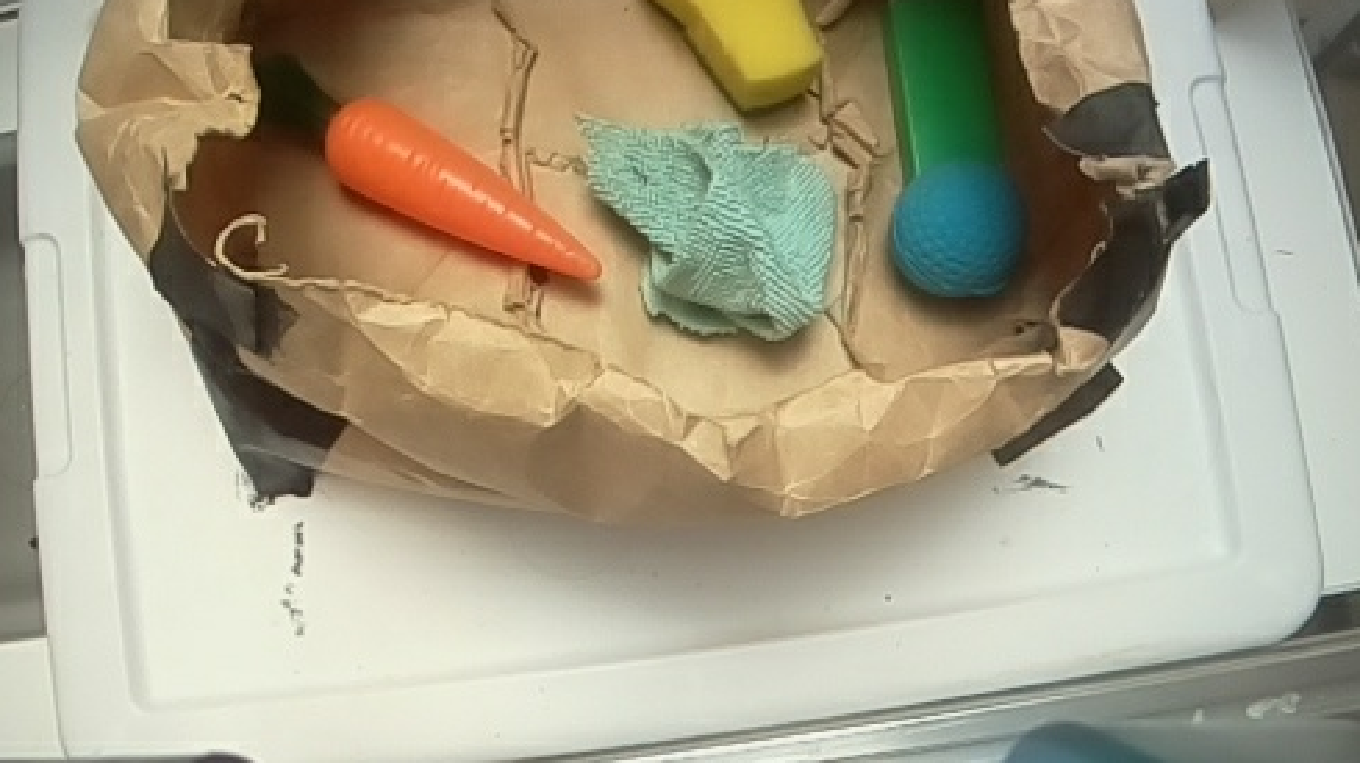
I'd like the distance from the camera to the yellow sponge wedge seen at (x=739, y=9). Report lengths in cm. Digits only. 27.6
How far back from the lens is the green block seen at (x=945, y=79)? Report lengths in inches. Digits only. 11.2
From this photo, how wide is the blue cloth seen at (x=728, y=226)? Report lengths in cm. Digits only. 6.3
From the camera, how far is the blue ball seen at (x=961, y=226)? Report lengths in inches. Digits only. 10.4
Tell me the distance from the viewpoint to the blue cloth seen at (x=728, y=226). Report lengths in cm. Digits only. 26.1
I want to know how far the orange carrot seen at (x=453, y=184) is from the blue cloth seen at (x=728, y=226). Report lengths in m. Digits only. 0.085
